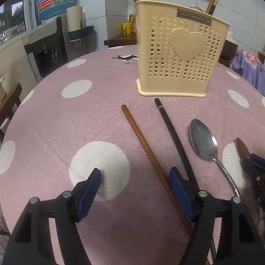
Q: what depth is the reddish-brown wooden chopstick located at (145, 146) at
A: I'd say 5.6 in.
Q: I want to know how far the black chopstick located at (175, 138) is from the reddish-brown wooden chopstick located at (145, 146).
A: Straight line: 1.6 in.
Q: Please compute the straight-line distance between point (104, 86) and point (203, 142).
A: ~7.8 in
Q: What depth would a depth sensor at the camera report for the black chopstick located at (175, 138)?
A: I'd say 5.8 in.
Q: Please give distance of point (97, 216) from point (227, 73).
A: My estimate is 20.8 in.
